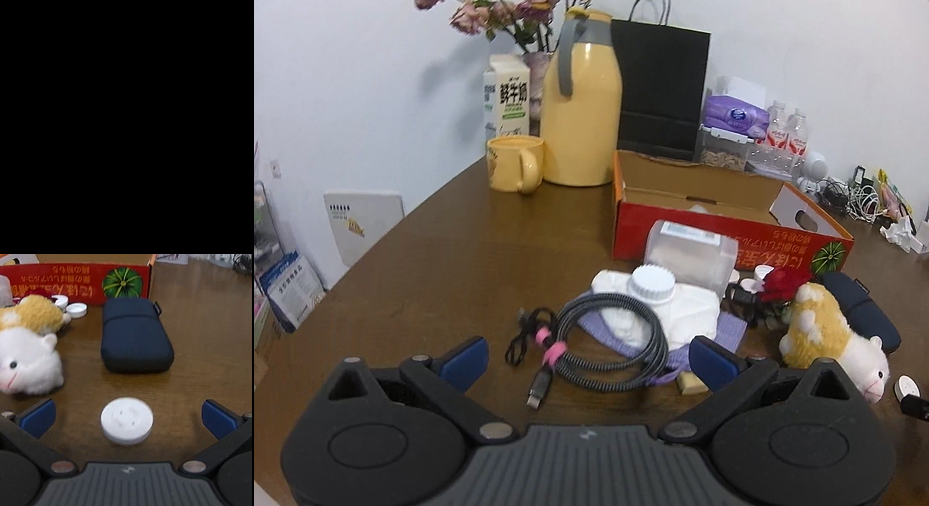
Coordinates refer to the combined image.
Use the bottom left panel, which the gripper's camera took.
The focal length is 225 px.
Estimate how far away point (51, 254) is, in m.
0.521
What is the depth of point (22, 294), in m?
0.346
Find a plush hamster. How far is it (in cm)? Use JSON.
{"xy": [23, 344], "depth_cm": 17.9}
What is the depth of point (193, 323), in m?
0.312
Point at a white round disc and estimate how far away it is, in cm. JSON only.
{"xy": [127, 420], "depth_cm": 16.7}
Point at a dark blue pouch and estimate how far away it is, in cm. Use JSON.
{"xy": [135, 335], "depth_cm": 23.1}
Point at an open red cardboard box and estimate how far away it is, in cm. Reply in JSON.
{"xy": [68, 280], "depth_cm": 32.0}
